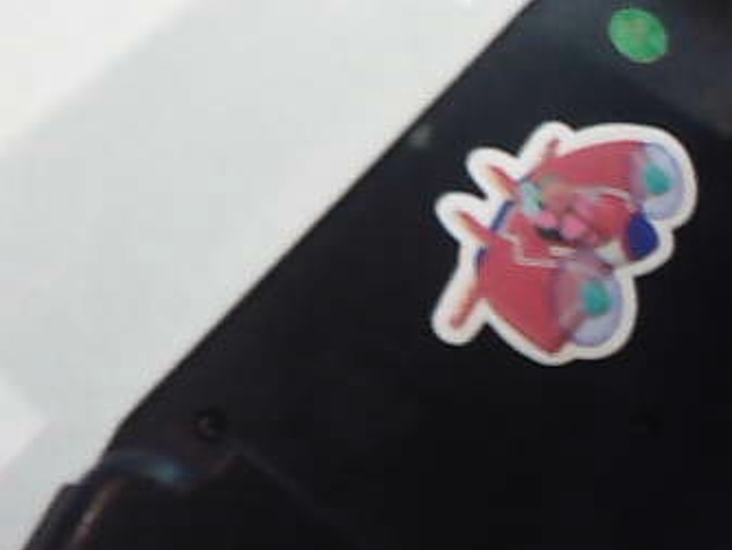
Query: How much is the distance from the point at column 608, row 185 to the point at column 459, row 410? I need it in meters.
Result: about 0.043 m
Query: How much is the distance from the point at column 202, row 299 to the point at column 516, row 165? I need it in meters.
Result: about 0.053 m
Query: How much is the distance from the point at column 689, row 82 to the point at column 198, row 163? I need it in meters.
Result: about 0.080 m
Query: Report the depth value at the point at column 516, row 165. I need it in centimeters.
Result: about 14.4 cm
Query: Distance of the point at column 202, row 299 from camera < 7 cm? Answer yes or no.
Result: no
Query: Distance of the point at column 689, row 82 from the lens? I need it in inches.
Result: about 6.1 in
